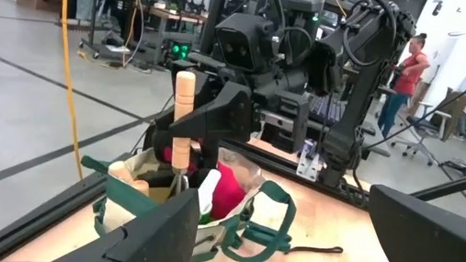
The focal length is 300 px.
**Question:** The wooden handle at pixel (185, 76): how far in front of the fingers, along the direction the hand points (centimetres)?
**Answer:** about 16.9 centimetres

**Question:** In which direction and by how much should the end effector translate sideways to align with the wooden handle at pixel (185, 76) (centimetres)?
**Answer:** 7.1 centimetres to the left

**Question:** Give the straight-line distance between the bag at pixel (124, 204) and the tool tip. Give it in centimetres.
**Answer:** about 18.5 centimetres

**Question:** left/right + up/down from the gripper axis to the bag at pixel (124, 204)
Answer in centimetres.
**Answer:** 11.9 centimetres to the left, then 7.6 centimetres down

